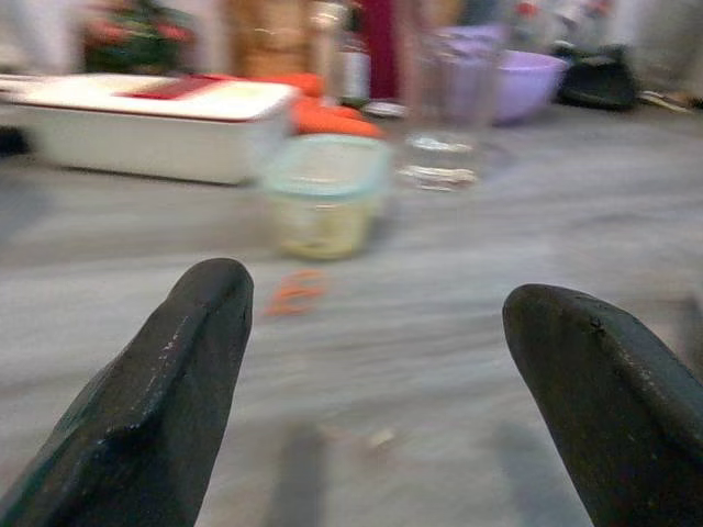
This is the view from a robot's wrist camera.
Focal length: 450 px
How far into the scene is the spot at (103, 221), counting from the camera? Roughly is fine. 0.29 metres
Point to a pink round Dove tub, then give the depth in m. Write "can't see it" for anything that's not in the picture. can't see it
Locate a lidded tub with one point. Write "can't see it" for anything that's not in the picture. (326, 194)
